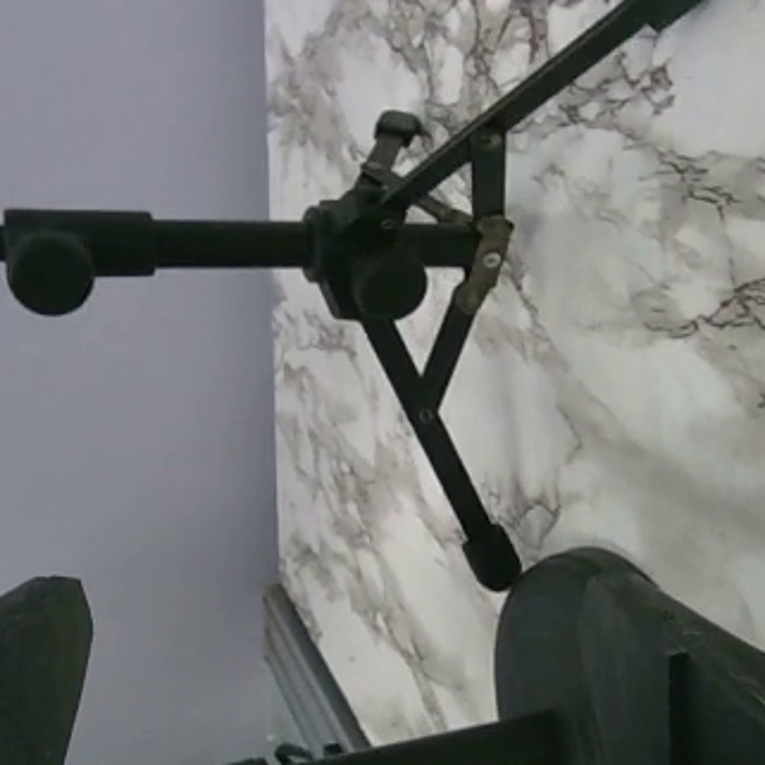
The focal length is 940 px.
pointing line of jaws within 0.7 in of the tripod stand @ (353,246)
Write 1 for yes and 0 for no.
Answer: 0
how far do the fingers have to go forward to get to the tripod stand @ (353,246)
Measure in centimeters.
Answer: 14.9
